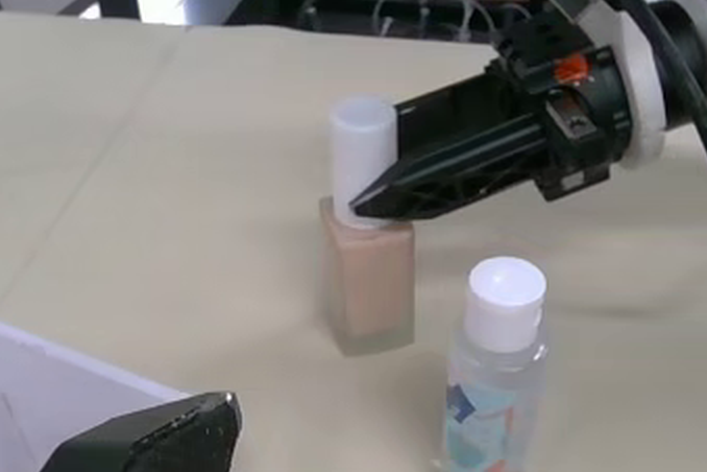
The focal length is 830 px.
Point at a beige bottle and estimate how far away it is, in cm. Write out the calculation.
Location: (370, 253)
Edge pixels: (359, 99), (374, 351)
Apparent size = √((374 - 359)² + (351 - 99)²) = 252 px
Physical size ≈ 10.5 cm
Distance from the camera = focal length × physical size / apparent size = 830 × 10.5 / 252 = 34.6 cm
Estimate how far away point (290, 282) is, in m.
0.390
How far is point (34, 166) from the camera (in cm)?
45.4
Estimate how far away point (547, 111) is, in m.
0.288
